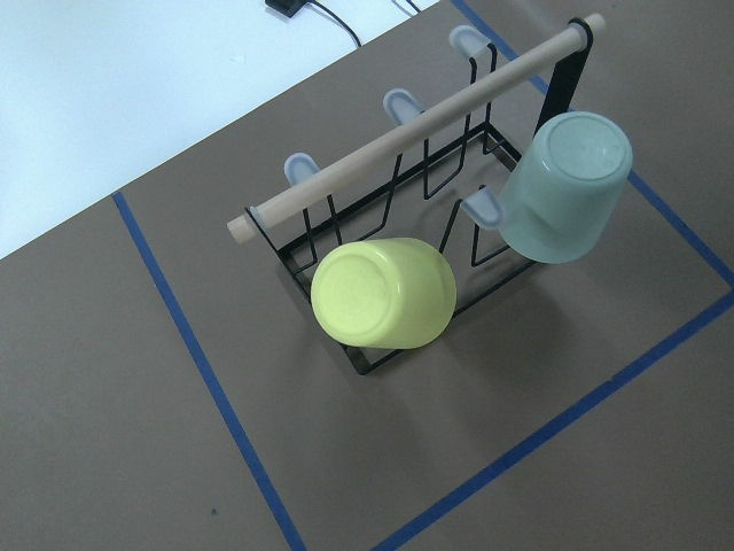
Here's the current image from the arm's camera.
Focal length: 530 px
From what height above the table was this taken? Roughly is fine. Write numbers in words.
forty-four centimetres
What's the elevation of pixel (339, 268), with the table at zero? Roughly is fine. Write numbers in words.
sixteen centimetres
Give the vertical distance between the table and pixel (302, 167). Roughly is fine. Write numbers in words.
sixteen centimetres
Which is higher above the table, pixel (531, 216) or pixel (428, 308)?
pixel (428, 308)
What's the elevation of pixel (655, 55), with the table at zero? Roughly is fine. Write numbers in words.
zero centimetres
